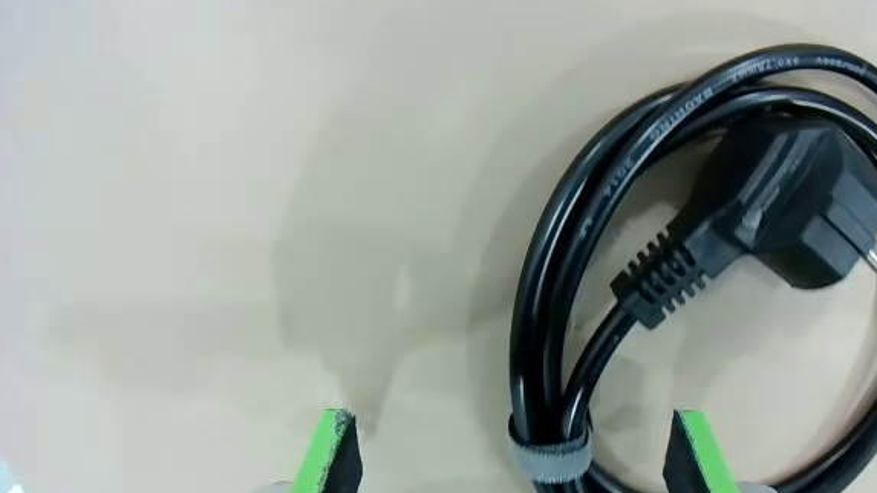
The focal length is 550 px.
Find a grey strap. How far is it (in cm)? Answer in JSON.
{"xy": [548, 458], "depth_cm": 13.3}
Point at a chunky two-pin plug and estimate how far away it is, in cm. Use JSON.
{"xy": [781, 224], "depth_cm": 10.6}
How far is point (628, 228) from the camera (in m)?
0.13
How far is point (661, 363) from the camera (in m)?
0.15
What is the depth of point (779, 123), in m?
0.10
